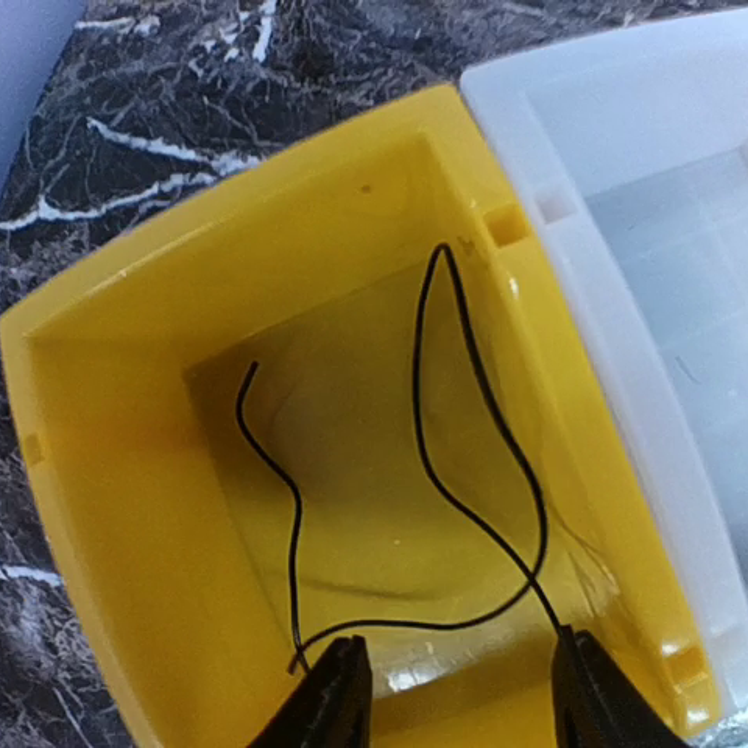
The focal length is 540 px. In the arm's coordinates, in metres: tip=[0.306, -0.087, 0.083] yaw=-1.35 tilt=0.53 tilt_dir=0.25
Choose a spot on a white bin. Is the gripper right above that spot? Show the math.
White bin: pixel (734, 178)
Going straight down, the gripper lands at: (465, 572)
Error right in the picture ≈ 0.102 m
Error up in the picture ≈ 0.132 m
Picture right, in the arm's axes = (cos(yaw), sin(yaw)) = (cos(-1.35), sin(-1.35)) = (0.219, -0.976)
Picture up, in the arm's axes = (-sin(yaw), cos(yaw)) = (0.976, 0.219)
Move = error right × picture right + error up × picture up = 0.102 × (0.219, -0.976) + 0.132 × (0.976, 0.219) = (0.151, -0.071) m
Goal = tip + move = (0.306, -0.087) + (0.151, -0.071) = (0.457, -0.158) m
Length of the move = √(0.151² + (-0.071)²) = 0.167 m
Lined up (within 0.02 m)? 0.167 ≥ 0.02, so no
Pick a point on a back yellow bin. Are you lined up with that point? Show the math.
Back yellow bin: pixel (287, 268)
Going straight down, the gripper lands at: (465, 572)
Error right in the picture ≈ -0.044 m
Error up in the picture ≈ 0.087 m
Picture right, in the arm's axes = (cos(yaw), sin(yaw)) = (cos(-1.35), sin(-1.35)) = (0.219, -0.976)
Picture up, in the arm's axes = (-sin(yaw), cos(yaw)) = (0.976, 0.219)
Move = error right × picture right + error up × picture up = -0.044 × (0.219, -0.976) + 0.087 × (0.976, 0.219) = (0.075, 0.062) m
Goal = tip + move = (0.306, -0.087) + (0.075, 0.062) = (0.381, -0.025) m
Length of the move = √(0.075² + 0.062²) = 0.097 m
Lined up (within 0.02 m)? 0.097 ≥ 0.02, so no
